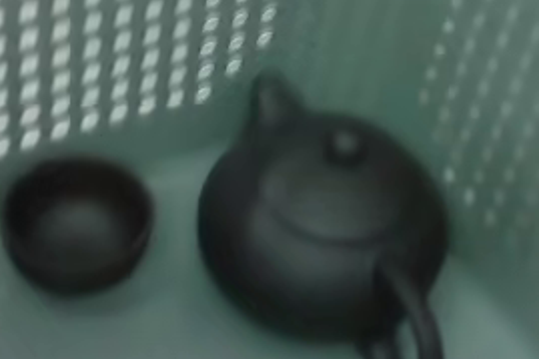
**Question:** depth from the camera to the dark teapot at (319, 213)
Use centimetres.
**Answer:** 37.0 cm

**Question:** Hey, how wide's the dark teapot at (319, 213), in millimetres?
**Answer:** 80 mm

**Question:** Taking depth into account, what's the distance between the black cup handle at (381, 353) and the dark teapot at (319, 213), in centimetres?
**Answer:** 5.0 cm

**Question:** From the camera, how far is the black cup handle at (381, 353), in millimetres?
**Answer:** 381 mm

